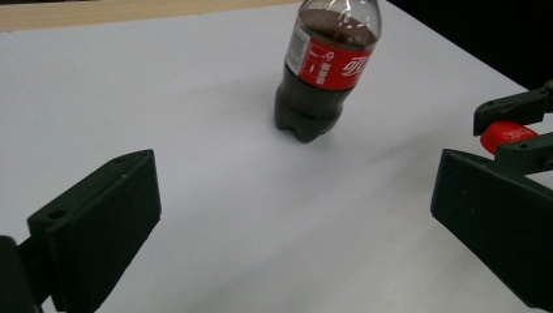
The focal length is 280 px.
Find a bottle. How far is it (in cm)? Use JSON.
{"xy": [337, 28], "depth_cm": 18.9}
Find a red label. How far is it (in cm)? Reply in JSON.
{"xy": [333, 65], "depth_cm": 20.0}
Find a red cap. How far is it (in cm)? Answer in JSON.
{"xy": [504, 132], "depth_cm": 17.5}
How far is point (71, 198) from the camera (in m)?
0.062
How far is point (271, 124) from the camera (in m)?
0.273
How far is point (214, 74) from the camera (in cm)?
30.2
